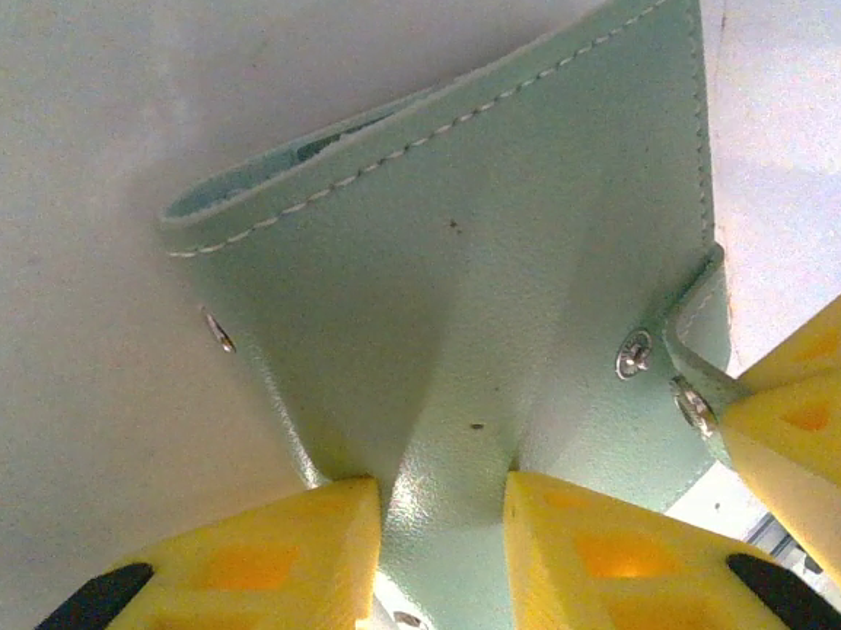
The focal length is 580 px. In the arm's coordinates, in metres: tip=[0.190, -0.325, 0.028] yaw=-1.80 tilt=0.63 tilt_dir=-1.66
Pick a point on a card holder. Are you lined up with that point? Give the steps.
Card holder: at (458, 231)
Where the gripper would land if it went straight down: (438, 501)
Offset right in the picture ≈ -0.002 m
Offset up in the picture ≈ 0.048 m
Picture right, in the arm's axes = (cos(yaw), sin(yaw)) = (cos(-1.80), sin(-1.80)) = (-0.227, -0.974)
Picture up, in the arm's axes = (-sin(yaw), cos(yaw)) = (0.974, -0.227)
Move = offset right × picture right + offset up × picture up = -0.002 × (-0.227, -0.974) + 0.048 × (0.974, -0.227) = (0.047, -0.009) m
New position = tip + move = (0.190, -0.325) + (0.047, -0.009) = (0.237, -0.334) m
Distance to move = √(0.047² + (-0.009)²) = 0.048 m
Lined up (within 0.02 m)? 0.048 ≥ 0.02, so no
